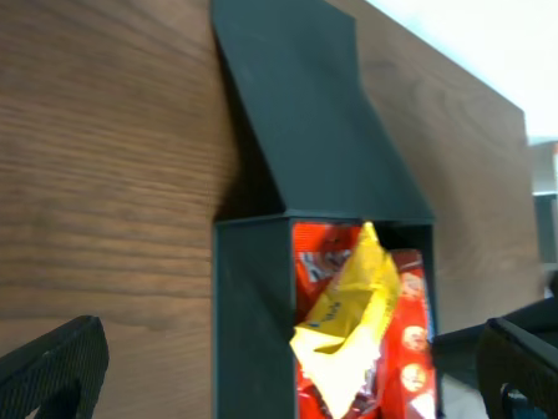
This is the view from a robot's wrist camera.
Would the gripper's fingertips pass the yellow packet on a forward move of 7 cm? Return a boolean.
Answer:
false
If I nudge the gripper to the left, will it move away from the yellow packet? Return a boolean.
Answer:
true
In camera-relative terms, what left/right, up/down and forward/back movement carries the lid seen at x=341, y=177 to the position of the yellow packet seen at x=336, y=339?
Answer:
left 1.3 cm; down 10.0 cm; back 7.5 cm
